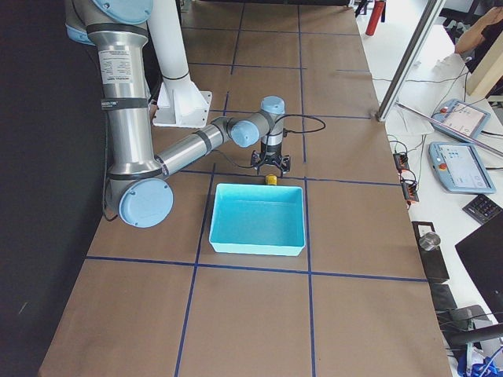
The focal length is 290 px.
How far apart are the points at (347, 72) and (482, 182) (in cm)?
87.5
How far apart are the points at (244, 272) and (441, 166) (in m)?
1.06
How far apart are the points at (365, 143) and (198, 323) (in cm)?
104.5
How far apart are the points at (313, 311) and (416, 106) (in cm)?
133.3
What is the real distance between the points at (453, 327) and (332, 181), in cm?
65.2
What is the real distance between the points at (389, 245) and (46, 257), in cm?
119.5
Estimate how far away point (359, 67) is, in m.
1.70
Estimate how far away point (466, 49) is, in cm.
193.4
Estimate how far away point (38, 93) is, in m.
0.85
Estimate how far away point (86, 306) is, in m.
0.94
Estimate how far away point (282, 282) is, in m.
0.99
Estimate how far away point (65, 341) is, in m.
0.89
